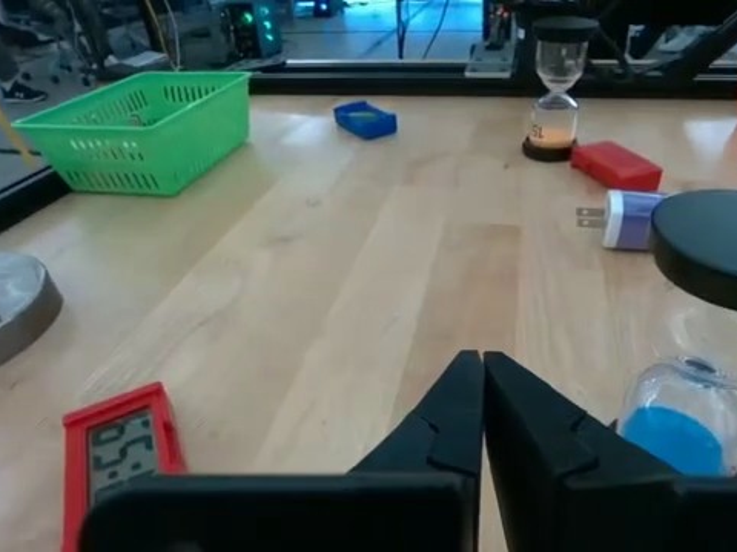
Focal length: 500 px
For an observer opposite the camera and looking at it, does the red timer seen at (123, 453) appear to the right of the blue hourglass seen at (736, 307)? -> Yes
Working rightmost-first in the camera view, which should be grasped before the other, the red timer seen at (123, 453) or the blue hourglass seen at (736, 307)? -> The blue hourglass
A robot ignoring depth compares the image sizes of the blue hourglass seen at (736, 307) and the red timer seen at (123, 453). Would it overestimate or underestimate the true size of the blue hourglass seen at (736, 307) relative to the red timer seen at (123, 453)? -> Overestimate
If the blue hourglass seen at (736, 307) and the red timer seen at (123, 453) swapped places, would the blue hourglass seen at (736, 307) end up closer to the camera than it is now? -> No
